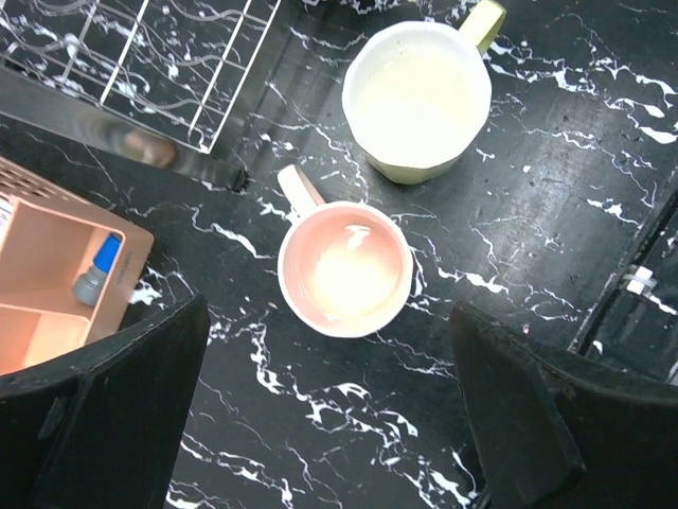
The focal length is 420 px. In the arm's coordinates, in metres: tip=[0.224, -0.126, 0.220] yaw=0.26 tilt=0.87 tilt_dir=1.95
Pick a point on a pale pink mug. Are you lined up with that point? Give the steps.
Pale pink mug: pixel (344, 259)
Spot straight below the gripper: (363, 277)
Error right in the picture: about -0.016 m
Error up in the picture: about 0.016 m
Picture right, in the arm's axes = (cos(yaw), sin(yaw)) = (cos(0.26), sin(0.26)) = (0.966, 0.257)
Picture up, in the arm's axes = (-sin(yaw), cos(yaw)) = (-0.257, 0.966)
Move = error right * picture right + error up * picture up = -0.016 * (0.966, 0.257) + 0.016 * (-0.257, 0.966) = (-0.020, 0.011) m
Target = tip + move = (0.224, -0.126) + (-0.020, 0.011) = (0.204, -0.115) m
Distance to move = sqrt((-0.020)^2 + 0.011^2) = 0.023 m
Lined up (within 0.02 m)? 0.023 >= 0.02, so no
